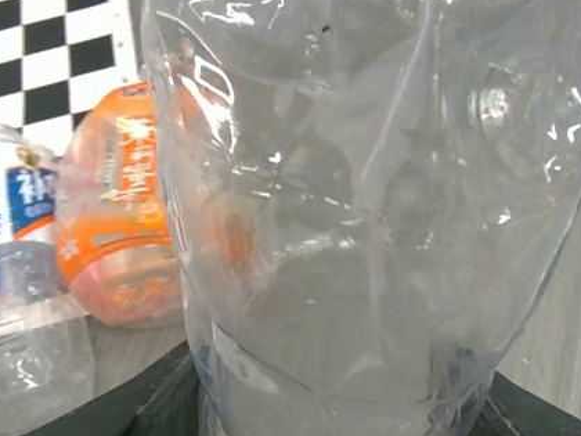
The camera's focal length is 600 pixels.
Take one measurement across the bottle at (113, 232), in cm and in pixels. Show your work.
Physical size ≈ 13.8 cm
Edges: (94, 108), (128, 327)
Size in pixels = √((128 − 94)² + (327 − 108)²) = 222 px
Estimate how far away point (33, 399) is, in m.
0.309
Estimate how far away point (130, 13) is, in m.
0.486
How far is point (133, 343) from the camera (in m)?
0.364
